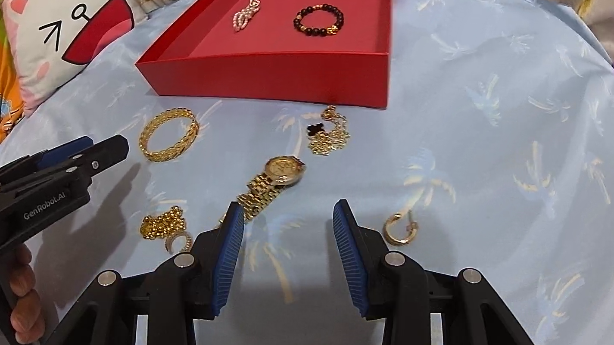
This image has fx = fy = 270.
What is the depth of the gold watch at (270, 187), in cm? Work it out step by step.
True size ≈ 1.7 cm
Edge pixels: (259, 174), (277, 195)
Apparent size = √((277 - 259)² + (195 - 174)²) = 28 px
Depth = focal length × true size / apparent size = 270 × 1.7 / 28 = 16.4 cm
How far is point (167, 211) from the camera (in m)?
0.164
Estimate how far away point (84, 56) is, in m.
0.426
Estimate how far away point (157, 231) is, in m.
0.152
